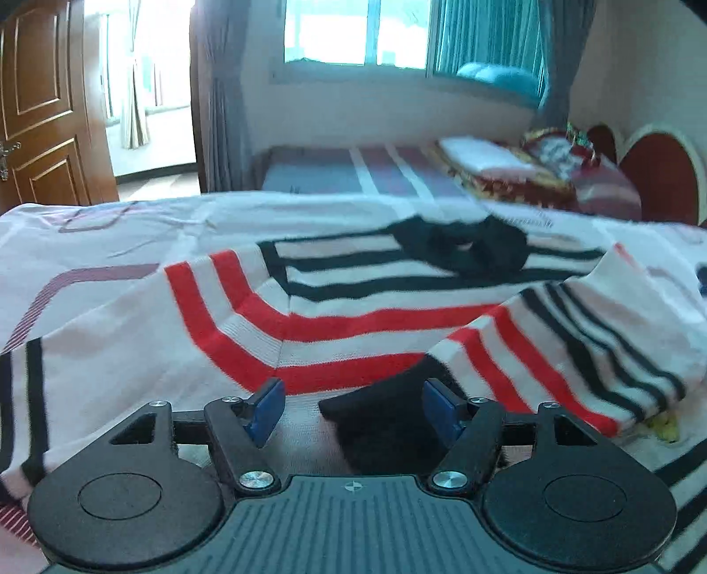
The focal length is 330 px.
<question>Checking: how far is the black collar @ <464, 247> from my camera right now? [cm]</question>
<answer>Roughly 29.3 centimeters</answer>
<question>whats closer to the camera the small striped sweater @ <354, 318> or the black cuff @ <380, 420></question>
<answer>The black cuff</answer>
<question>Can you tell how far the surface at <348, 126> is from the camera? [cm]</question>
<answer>Roughly 156.2 centimeters</answer>
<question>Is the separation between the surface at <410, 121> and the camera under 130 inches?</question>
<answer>Yes</answer>
